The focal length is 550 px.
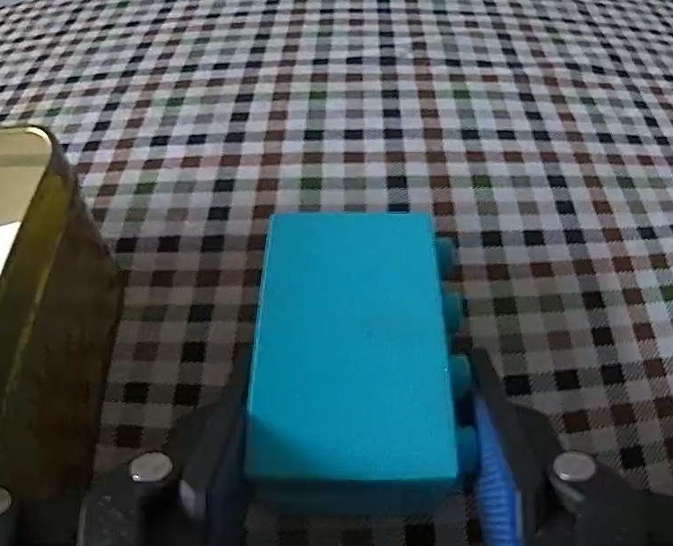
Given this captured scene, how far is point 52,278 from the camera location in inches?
4.18

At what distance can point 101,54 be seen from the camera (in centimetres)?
22.4

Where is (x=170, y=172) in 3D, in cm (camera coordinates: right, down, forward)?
(-5.6, -3.3, 17.6)

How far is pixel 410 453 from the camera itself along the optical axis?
0.298 ft

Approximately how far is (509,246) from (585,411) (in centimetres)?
5.5

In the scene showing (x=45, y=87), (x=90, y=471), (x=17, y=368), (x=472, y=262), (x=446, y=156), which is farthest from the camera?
(x=45, y=87)

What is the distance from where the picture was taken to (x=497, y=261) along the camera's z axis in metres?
0.153

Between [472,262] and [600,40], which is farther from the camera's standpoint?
[600,40]

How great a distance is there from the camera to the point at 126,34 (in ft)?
0.767

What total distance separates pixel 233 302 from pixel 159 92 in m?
0.106

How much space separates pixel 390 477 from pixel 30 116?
0.665 feet

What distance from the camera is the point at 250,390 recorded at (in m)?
0.098

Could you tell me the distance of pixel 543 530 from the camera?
0.069 m

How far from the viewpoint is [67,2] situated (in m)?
0.262

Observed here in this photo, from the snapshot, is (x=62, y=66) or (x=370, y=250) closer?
(x=370, y=250)

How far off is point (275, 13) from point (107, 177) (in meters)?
0.121

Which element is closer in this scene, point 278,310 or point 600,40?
point 278,310

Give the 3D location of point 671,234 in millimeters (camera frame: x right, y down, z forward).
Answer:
(111, -11, 158)

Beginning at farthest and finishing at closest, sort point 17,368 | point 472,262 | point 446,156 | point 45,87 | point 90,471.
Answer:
point 45,87, point 446,156, point 472,262, point 90,471, point 17,368

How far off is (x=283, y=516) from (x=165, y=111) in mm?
151

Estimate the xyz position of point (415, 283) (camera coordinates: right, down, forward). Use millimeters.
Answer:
(16, 2, 112)

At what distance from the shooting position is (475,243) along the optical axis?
158mm

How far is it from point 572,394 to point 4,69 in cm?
27.8
